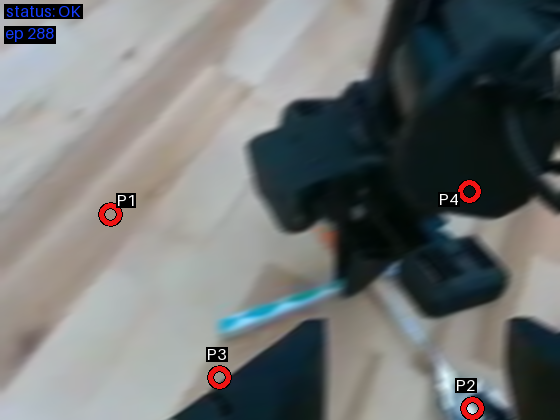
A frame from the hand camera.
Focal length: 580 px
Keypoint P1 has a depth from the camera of 42 centimeters.
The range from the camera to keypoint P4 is 23 centimeters.
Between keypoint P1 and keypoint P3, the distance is 14 centimeters.
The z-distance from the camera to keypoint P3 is 36 centimeters.
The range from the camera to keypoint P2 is 35 centimeters.
